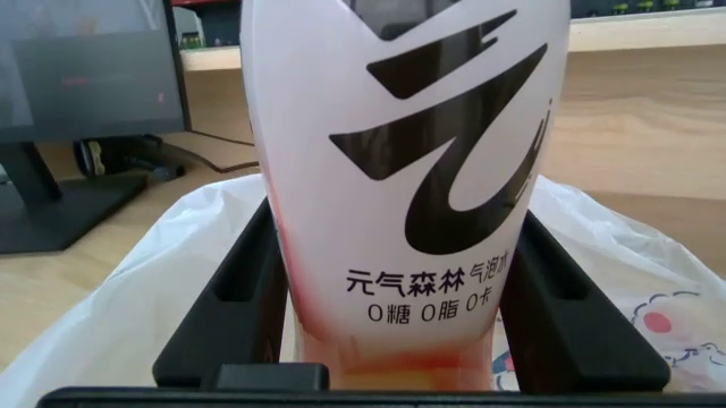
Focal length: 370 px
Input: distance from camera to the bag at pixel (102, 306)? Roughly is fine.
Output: Approx. 124 millimetres.
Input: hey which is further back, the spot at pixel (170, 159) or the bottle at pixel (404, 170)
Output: The spot at pixel (170, 159).
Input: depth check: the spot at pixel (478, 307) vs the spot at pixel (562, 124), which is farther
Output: The spot at pixel (562, 124).
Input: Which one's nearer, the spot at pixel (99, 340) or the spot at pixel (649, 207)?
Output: The spot at pixel (99, 340).
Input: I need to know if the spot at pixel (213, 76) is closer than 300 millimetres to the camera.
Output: No.
